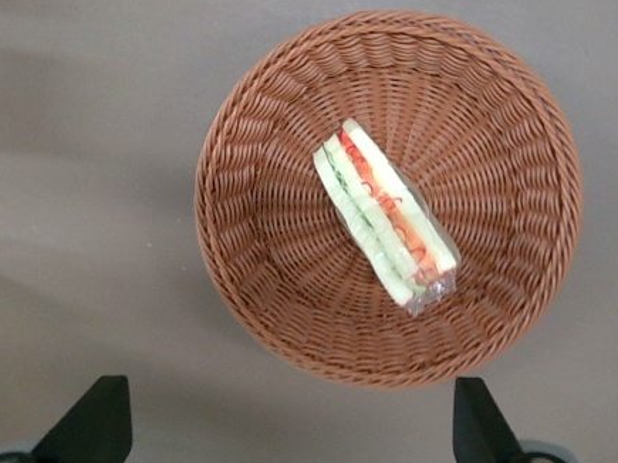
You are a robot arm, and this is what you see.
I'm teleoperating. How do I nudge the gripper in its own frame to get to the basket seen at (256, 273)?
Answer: 5.4 cm to the left / 5.0 cm down / 29.3 cm forward.
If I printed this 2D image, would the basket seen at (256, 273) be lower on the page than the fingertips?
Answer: No.
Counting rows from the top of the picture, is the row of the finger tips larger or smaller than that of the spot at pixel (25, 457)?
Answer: Smaller.
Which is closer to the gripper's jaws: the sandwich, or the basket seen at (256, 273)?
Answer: The sandwich.
